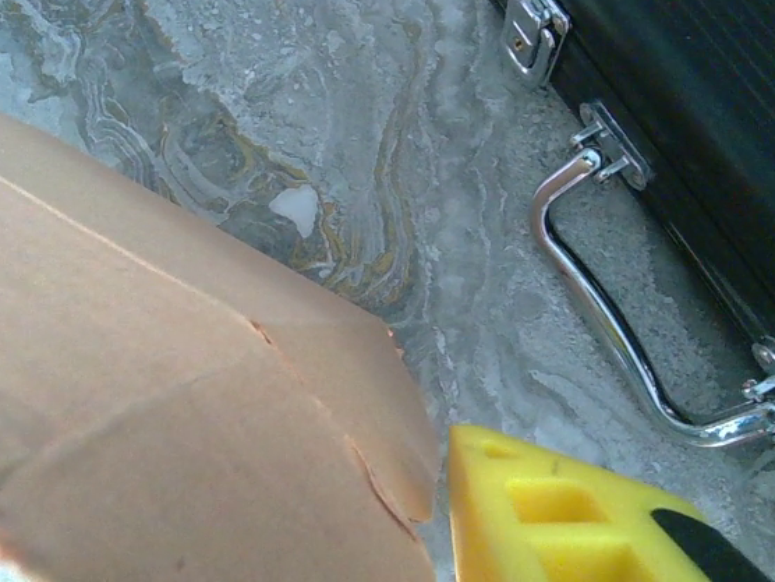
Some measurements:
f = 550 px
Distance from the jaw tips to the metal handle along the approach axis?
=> About 55 millimeters
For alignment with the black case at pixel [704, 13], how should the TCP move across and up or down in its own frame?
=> Right 88 millimeters / up 67 millimeters
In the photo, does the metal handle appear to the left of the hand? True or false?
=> False
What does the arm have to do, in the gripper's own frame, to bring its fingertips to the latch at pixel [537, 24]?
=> Right 46 millimeters / up 62 millimeters / forward 124 millimeters
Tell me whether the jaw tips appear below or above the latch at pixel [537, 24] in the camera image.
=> Below
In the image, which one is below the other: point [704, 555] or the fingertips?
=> Point [704, 555]
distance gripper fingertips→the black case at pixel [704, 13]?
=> About 148 millimeters
